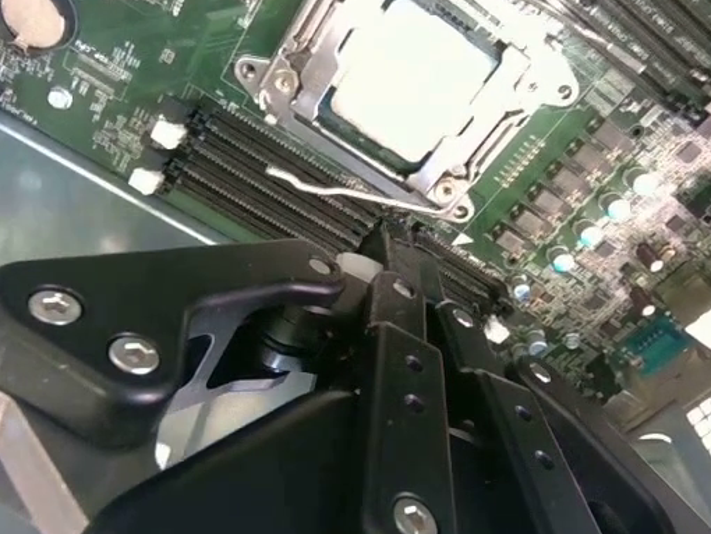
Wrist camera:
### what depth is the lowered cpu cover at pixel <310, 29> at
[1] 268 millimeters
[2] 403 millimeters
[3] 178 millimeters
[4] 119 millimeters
3

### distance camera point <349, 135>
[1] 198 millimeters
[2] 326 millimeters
1

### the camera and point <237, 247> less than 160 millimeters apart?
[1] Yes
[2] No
1

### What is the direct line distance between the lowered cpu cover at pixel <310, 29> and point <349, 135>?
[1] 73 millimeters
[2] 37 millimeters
2

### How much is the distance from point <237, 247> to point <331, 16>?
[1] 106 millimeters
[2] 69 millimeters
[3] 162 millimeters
1

